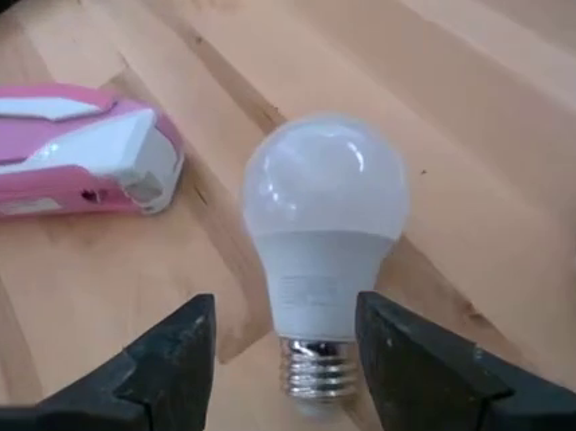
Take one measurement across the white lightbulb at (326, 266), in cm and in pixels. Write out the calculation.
Actual span ≈ 9.3 cm
Endpoints: (326, 116), (326, 402)
Apparent span = 402 − 116 = 286 px
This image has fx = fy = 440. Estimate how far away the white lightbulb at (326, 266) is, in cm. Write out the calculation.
Depth = focal length × actual span ÷ apparent span = 440 × 9.3 ÷ 286 = 14.3 cm
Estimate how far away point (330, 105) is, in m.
0.206
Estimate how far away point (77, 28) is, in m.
0.289
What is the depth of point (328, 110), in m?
0.206
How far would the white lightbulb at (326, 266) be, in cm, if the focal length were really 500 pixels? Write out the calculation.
Depth = focal length × actual span ÷ apparent span = 500 × 9.3 ÷ 286 = 16.3 cm
